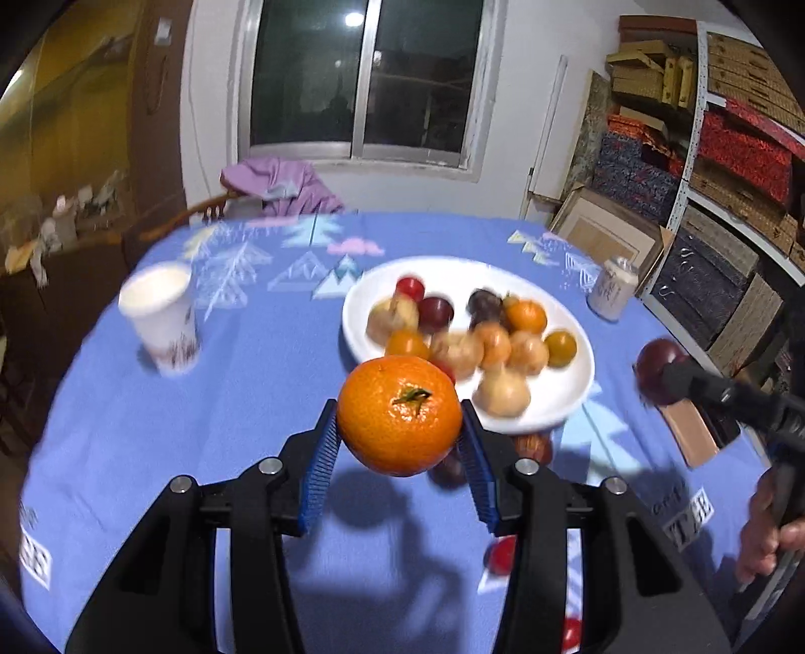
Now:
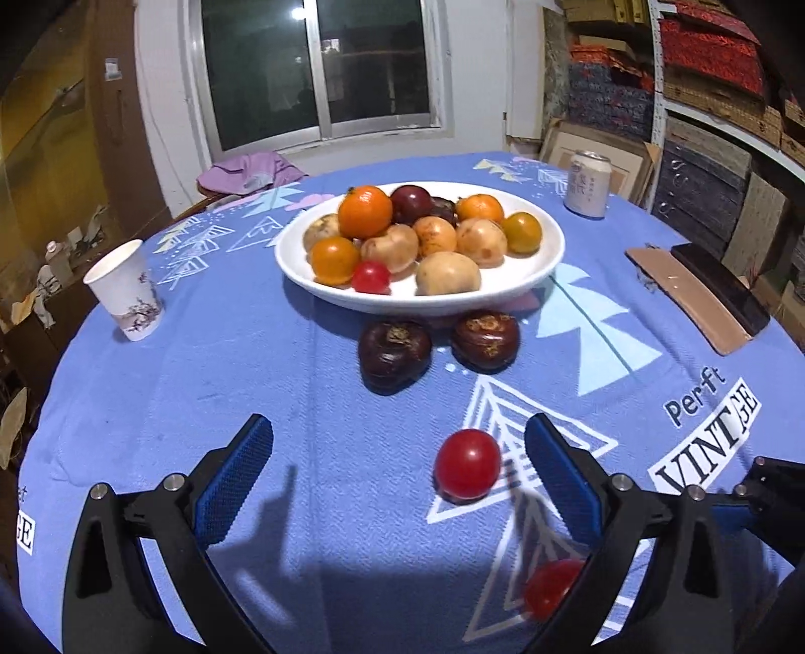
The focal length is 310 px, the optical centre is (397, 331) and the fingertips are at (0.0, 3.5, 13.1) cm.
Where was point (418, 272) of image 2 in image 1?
[483, 388]
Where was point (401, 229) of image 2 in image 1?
[471, 342]
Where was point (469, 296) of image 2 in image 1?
[523, 422]
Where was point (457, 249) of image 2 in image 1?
[509, 360]
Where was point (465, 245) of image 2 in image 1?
[516, 359]
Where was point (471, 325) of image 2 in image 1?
[519, 443]
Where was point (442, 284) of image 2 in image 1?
[503, 406]
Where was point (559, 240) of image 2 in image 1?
[590, 364]
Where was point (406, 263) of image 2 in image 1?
[469, 371]
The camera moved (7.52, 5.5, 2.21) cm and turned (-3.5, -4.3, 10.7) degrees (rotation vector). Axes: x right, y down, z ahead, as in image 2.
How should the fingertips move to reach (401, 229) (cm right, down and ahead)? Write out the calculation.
Same point in image 1: (471, 342)
Lens distortion: small
Corrected for the turn = (471, 342) rotated by (3.5, 4.3, -10.7) degrees = (495, 307)
Disparity in x = 495 - 401 = 94 px
Pixels from centre = 495 - 397 = 98 px
Depth = (focal length · move right - pixels from centre · move ahead) / disparity = (310 · 7.52 - 98 · 2.21) / 94 = (2331.2 - 216.58) / 94 = 2114.62 / 94 = 22.5 cm
Right of the camera ≈ 0.3 cm
Down from the camera ≈ -7.7 cm
Offset = (right, down, depth) - fingertips = (0.3, -7.7, 22.5) - (0.0, 3.5, 13.1) = (0.3, -11.2, 9.4) cm
Between the fingers? no
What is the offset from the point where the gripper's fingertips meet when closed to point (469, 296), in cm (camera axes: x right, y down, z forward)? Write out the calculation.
Same point in image 1: (523, 422)
Lens distortion: too large to triangulate
Estimated depth ≈ 17.0 cm
Right of the camera = (x - centre x) · depth / focal length = (469 - 397) · 17.0 / 310 = 3.9 cm
Down from the camera = (y - centre y) · depth / focal length = (296 - 331) · 17.0 / 310 = -1.9 cm
Offset = (right, down, depth) - fingertips = (3.9, -1.9, 17.0) - (0.0, 3.5, 13.1) = (3.9, -5.4, 3.9) cm
Between the fingers? no
